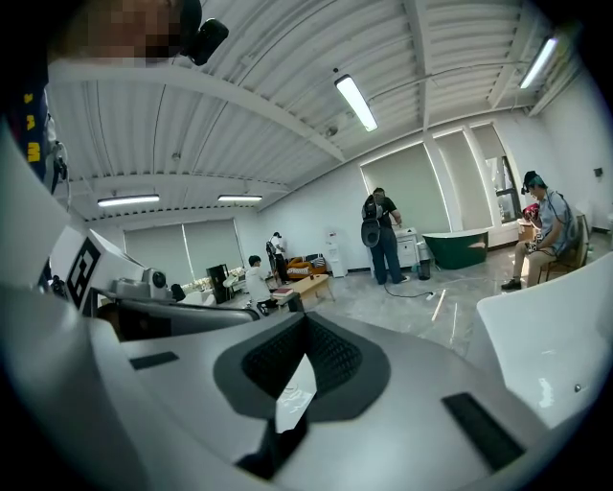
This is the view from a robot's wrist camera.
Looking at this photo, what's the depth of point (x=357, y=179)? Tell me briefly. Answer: About 10.8 feet.
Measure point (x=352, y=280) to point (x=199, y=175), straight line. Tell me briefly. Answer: Around 12.8 feet.
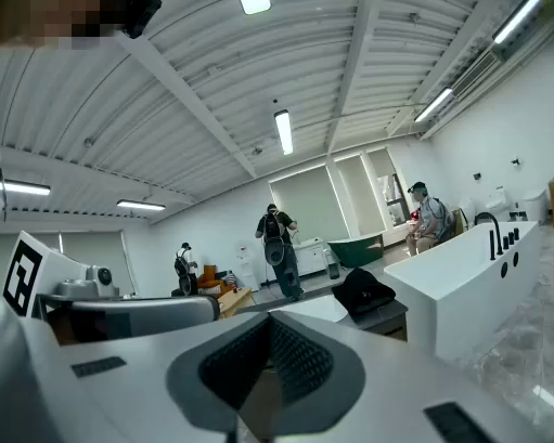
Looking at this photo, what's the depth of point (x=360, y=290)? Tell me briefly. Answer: About 1.9 feet.
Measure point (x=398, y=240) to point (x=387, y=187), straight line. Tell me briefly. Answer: Around 4.8 feet.
